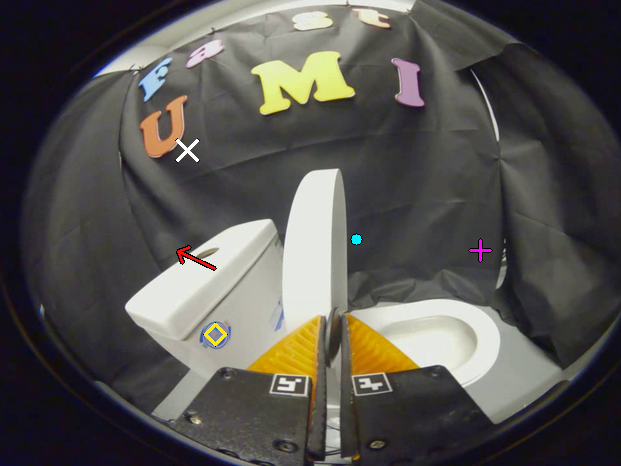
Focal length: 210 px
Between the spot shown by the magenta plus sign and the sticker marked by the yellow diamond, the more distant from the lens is the spot shown by the magenta plus sign.
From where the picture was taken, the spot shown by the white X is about 802 mm away.
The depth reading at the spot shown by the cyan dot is 1000 mm.
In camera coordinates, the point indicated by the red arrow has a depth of 954 mm.
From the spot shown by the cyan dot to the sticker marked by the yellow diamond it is 869 mm.
